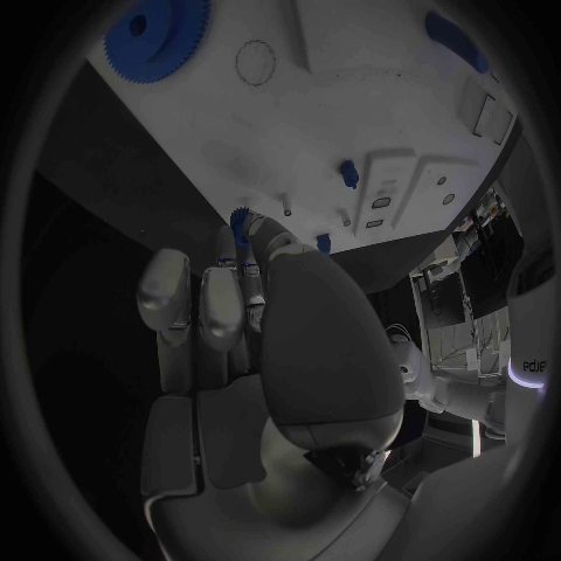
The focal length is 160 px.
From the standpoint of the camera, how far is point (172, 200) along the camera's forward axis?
135 millimetres

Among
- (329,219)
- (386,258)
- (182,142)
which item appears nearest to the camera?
(182,142)

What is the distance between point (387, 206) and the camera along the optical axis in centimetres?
15.5

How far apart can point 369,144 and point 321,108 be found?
52 millimetres

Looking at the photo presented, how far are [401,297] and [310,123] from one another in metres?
1.615

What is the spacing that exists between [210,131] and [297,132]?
6.4 cm

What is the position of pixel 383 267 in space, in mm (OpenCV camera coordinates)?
(286, -28, 364)

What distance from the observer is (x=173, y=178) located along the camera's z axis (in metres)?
0.113

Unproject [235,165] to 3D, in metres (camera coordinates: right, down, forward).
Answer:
(-0.035, -0.077, 0.116)

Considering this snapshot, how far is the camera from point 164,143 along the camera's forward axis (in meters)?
0.084

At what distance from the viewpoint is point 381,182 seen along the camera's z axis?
0.127 m

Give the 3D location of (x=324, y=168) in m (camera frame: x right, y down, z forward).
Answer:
(0.043, -0.082, 0.126)

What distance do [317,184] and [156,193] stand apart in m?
0.164

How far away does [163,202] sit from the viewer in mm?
134

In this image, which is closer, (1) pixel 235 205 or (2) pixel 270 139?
(2) pixel 270 139

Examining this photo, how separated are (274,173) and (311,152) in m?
0.036

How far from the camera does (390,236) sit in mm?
230

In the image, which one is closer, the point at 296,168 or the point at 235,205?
the point at 296,168

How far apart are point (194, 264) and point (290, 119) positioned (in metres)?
0.242

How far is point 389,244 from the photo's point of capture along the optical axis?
0.260m

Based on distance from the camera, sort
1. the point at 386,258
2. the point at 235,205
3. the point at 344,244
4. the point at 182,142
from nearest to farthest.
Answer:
the point at 182,142
the point at 235,205
the point at 344,244
the point at 386,258

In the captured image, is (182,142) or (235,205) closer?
(182,142)

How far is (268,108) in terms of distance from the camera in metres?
0.080
